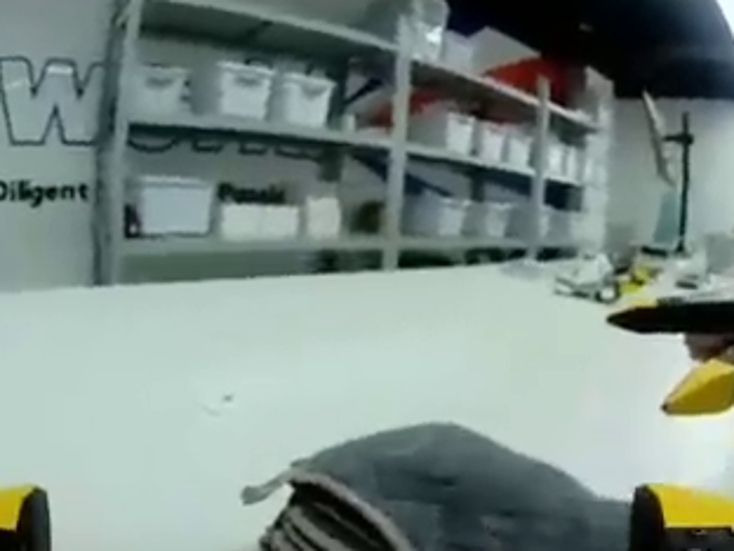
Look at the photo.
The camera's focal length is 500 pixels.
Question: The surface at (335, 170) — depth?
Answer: 3.69 m

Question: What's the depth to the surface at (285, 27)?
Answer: 2.45 m

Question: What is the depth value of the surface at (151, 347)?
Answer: 0.63 m

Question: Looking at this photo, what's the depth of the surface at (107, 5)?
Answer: 2.48 m

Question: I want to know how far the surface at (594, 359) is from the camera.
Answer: 0.72 m

